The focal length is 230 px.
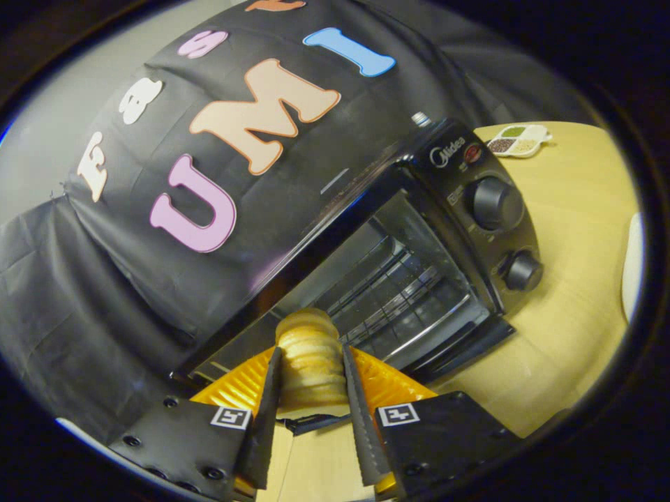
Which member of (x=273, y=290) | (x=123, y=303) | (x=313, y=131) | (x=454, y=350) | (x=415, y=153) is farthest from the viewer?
(x=123, y=303)

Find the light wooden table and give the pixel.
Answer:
[567,230]

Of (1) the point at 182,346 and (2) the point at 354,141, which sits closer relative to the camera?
(2) the point at 354,141

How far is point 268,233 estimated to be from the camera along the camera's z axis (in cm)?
61.5

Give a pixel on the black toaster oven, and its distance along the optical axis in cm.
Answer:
(462, 173), 10.5 cm

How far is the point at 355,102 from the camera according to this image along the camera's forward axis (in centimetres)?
47.1

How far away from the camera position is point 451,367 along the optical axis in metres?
0.16

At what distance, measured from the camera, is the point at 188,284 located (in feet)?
2.24

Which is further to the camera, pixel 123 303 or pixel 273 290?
pixel 123 303

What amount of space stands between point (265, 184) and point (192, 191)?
229mm

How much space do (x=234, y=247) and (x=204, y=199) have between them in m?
0.19

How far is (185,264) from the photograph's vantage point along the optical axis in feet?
2.13

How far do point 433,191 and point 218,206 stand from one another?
23.99 inches

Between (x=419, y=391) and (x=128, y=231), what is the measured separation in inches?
38.24

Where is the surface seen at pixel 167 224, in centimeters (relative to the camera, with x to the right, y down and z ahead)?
(-53.6, -10.7, 58.9)

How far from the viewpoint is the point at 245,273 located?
26.32 inches

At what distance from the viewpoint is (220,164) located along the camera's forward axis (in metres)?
0.52

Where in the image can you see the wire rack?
(392, 286)

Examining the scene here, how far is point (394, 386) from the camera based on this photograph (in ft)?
0.27

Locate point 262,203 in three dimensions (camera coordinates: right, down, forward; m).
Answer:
(-0.192, -0.146, 0.578)

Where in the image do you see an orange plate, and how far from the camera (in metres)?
[392,385], 0.084 metres
